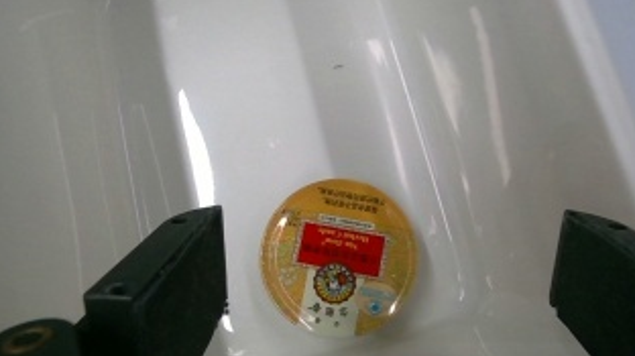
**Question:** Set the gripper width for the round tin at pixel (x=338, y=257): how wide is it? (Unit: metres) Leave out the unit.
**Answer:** 0.073

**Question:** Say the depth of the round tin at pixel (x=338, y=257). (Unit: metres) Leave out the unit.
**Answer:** 0.208

